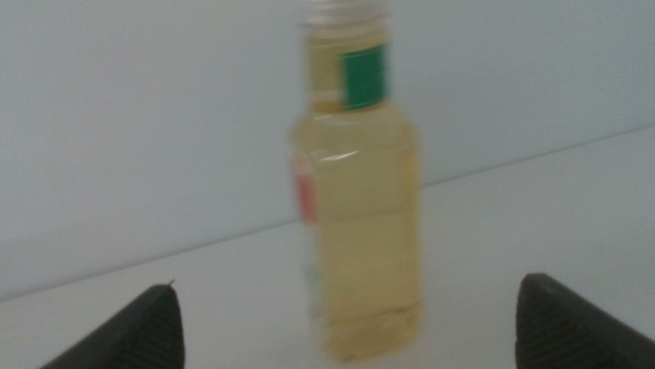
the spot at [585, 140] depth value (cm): 53
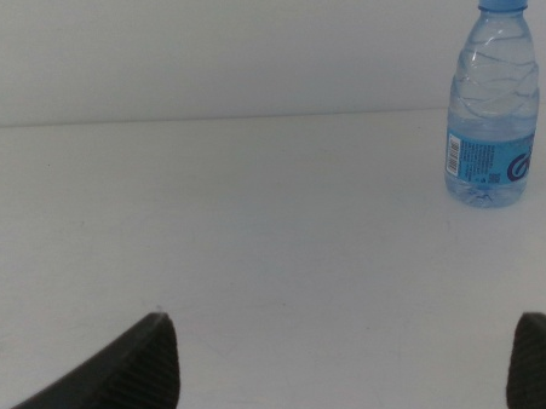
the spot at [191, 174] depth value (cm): 53
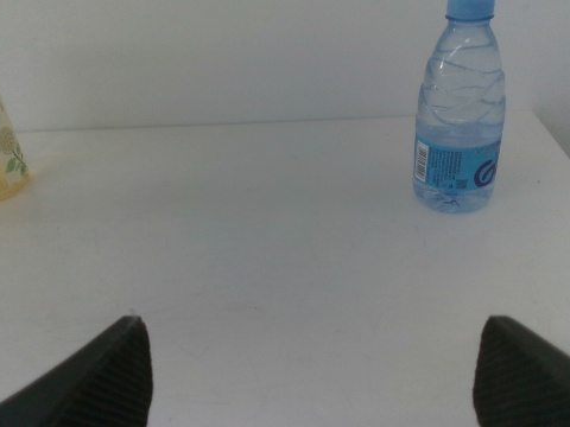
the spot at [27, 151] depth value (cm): 61
